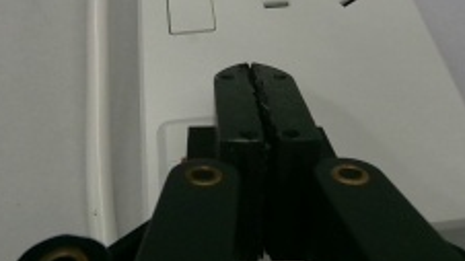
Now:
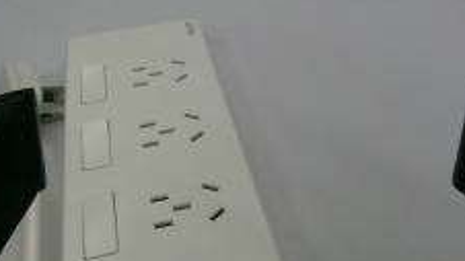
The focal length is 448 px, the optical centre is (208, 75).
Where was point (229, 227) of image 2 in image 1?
[367, 14]
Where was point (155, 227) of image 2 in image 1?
[265, 6]
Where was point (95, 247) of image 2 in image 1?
[185, 22]
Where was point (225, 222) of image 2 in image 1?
[361, 9]
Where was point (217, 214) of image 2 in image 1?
[349, 0]
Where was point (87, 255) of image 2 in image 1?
[174, 30]
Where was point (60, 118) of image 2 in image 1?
out of view
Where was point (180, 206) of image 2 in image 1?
out of view
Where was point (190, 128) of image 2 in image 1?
out of view
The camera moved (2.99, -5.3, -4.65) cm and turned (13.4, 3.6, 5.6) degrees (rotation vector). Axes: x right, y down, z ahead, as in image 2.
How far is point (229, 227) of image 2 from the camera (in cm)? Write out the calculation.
Same point in image 1: (367, 14)
Lens distortion: small
Without the rotation = (367, 14) rotated by (-13.4, -3.6, -5.6) degrees = (333, 106)
Parallax in y = 106 - 227 = -121 px
Pixels from centre = 106 - 75 = 31 px
Depth = (focal length · move down - pixels from centre · move ahead) / parallax = (448 · (-5.3) - 31 · (-4.65)) / (-121) = (-2374.4 - (-144.15)) / (-121) = -2230.25 / (-121) = 18.4 cm
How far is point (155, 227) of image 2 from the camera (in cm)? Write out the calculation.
Same point in image 1: (265, 6)
Lens distortion: small
Without the rotation = (265, 6) rotated by (-13.4, -3.6, -5.6) degrees = (234, 108)
Parallax in y = 108 - 227 = -119 px
Pixels from centre = 108 - 75 = 33 px
Depth = (focal length · move down - pixels from centre · move ahead) / parallax = (448 · (-5.3) - 33 · (-4.65)) / (-119) = (-2374.4 - (-153.45)) / (-119) = -2220.95 / (-119) = 18.7 cm
